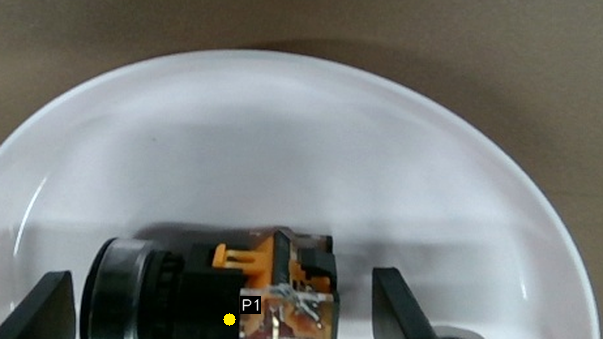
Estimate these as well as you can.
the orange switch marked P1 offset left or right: 0.003 m to the right
